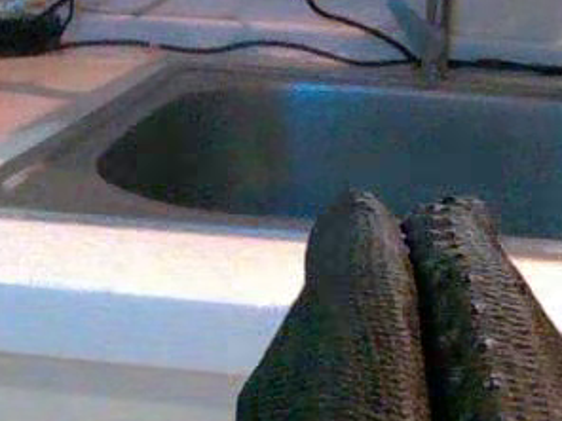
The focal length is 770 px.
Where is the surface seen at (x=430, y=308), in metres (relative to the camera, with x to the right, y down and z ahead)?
(0.015, 0.010, 0.074)

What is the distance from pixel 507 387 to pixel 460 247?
0.019m

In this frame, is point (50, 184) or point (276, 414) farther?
point (50, 184)

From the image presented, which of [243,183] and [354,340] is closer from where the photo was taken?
[354,340]

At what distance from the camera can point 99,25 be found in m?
0.784

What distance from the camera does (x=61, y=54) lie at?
0.752 m

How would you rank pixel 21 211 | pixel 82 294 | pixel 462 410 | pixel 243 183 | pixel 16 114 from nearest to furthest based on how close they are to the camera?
pixel 462 410 < pixel 82 294 < pixel 21 211 < pixel 16 114 < pixel 243 183

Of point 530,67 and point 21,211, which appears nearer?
point 21,211

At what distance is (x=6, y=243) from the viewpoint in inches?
13.73

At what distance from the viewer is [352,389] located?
6.1cm

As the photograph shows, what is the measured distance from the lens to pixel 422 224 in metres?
0.084

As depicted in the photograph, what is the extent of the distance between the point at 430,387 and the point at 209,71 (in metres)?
0.654

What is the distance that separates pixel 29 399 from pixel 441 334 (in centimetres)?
29.4

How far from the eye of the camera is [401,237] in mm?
83

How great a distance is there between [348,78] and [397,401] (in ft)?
2.137

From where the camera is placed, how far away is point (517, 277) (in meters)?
0.077

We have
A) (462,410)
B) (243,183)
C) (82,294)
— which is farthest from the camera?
(243,183)

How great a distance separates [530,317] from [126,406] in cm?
27.6

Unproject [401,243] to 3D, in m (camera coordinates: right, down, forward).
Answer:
(0.013, 0.004, 0.081)

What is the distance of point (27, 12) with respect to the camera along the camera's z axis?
776 mm

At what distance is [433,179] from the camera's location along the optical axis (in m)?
0.685

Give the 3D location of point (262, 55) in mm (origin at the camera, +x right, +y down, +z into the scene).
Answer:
(-18, -156, 759)

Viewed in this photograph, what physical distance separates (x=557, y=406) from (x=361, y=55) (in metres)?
0.703
